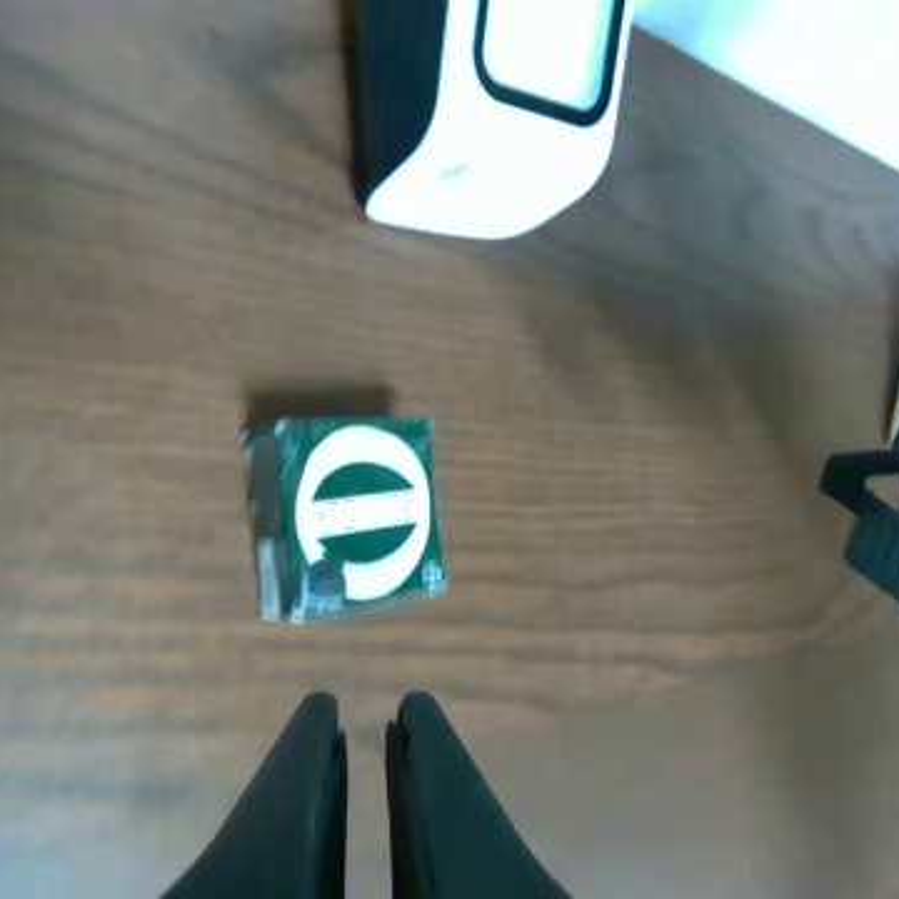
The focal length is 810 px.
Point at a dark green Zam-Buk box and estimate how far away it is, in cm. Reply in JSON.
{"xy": [340, 470], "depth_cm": 27.0}
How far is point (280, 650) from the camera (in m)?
0.278
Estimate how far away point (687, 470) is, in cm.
43.5
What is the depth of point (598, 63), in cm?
29.0
